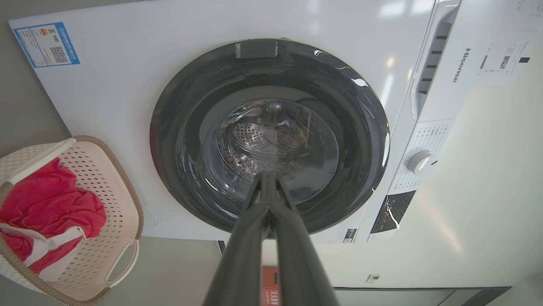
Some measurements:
Q: Is it point (447, 54) or the basket at (123, 200) that's farther from the camera?
[A] the basket at (123, 200)
[B] point (447, 54)
A: A
Q: is point (146, 232) closer than 27 centimetres to the camera
[A] No
[B] Yes
A: A
Q: does point (65, 23) sit closer to the lens than point (199, 218) does
[A] Yes
[B] No
A: A
Q: Point (39, 129) and point (474, 211): how much farther off is the second one?
[A] 2.7 centimetres
[B] 12.2 centimetres
[C] 26.1 centimetres
[D] 5.7 centimetres
A: C
Q: What's the distance from my viewpoint to point (201, 218)?
[A] 38.4 centimetres
[B] 76.0 centimetres
[C] 54.0 centimetres
A: C
